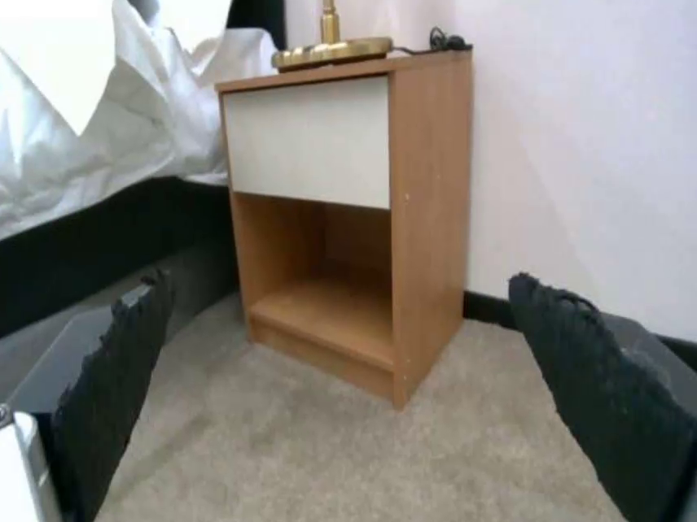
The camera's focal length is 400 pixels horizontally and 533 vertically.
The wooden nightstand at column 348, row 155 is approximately 49.4cm in width.
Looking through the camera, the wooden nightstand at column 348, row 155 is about 63.4cm away.
